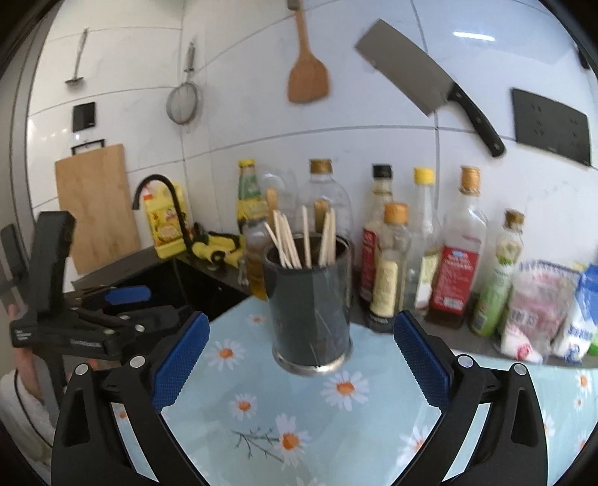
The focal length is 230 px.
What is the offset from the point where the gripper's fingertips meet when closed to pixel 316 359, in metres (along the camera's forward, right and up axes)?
(0.139, 0.021, -0.103)

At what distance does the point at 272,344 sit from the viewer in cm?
33.6

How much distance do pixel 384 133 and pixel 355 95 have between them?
8.6 cm

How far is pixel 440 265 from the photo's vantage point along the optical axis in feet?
0.971

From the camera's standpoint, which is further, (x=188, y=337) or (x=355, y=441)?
(x=355, y=441)

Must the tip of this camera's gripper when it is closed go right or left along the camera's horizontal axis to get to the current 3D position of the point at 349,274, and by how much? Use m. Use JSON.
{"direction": "right", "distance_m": 0.056}

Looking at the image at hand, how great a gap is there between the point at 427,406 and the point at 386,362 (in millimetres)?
93

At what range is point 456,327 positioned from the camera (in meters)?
0.302

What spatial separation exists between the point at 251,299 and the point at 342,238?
25.3 cm

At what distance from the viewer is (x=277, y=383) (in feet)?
0.869

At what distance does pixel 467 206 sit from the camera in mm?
255

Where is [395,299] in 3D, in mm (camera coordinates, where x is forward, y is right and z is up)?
(307, 140, -74)

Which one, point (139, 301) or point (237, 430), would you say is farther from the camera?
point (139, 301)

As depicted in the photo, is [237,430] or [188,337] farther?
[237,430]

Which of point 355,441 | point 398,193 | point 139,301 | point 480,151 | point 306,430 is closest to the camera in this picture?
point 355,441

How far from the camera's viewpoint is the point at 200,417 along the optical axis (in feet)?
0.685

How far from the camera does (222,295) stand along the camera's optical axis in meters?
0.545

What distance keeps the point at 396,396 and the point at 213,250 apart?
1.831 ft

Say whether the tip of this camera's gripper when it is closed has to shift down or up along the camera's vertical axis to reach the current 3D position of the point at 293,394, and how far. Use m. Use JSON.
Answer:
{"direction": "down", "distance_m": 0.146}

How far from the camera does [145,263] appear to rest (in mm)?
646

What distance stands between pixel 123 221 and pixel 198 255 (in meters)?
0.288

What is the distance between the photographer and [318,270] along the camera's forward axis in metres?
0.220

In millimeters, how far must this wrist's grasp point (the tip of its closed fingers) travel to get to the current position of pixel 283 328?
146

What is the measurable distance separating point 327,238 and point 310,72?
12.99 inches

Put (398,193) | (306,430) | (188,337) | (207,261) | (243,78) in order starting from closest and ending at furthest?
(188,337) < (306,430) < (398,193) < (243,78) < (207,261)

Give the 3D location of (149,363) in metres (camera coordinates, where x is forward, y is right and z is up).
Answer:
(0.063, -0.054, -0.041)

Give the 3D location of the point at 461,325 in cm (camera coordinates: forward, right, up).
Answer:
(30.1, 27.4, -12.9)
